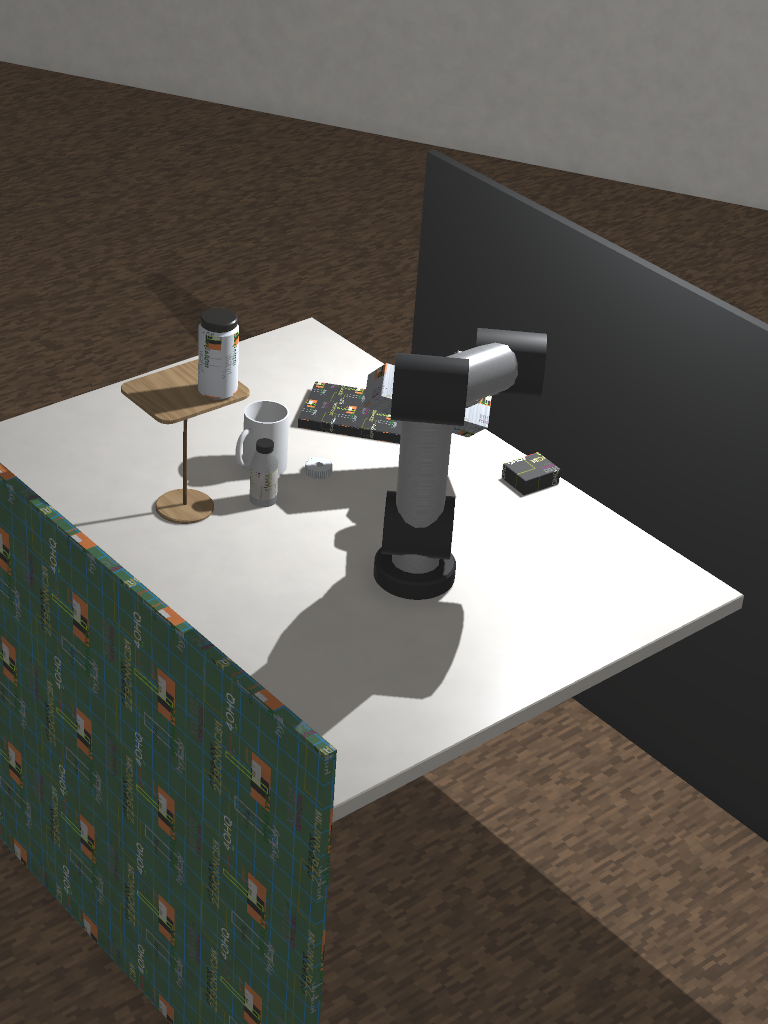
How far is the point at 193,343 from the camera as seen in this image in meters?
5.315

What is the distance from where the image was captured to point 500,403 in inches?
157.75

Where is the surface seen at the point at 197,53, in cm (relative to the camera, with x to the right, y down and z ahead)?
(-63.9, -157.1, 665.9)

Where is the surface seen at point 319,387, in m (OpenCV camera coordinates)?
(-0.121, -0.234, 3.648)

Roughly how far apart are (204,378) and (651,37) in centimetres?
341.6

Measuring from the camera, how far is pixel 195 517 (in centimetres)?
328.6

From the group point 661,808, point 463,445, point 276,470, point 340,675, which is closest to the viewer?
point 340,675

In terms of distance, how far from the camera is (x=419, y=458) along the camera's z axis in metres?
2.983

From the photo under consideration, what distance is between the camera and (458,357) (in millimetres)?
2970

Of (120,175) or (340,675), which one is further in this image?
(120,175)

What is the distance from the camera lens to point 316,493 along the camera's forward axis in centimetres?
338.4

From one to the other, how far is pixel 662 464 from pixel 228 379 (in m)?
0.959

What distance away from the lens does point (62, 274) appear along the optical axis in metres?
5.605

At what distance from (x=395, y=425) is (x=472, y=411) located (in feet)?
0.776

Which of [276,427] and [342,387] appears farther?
[342,387]

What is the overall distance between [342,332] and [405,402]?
2555 mm

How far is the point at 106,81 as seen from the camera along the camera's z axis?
6.833 meters
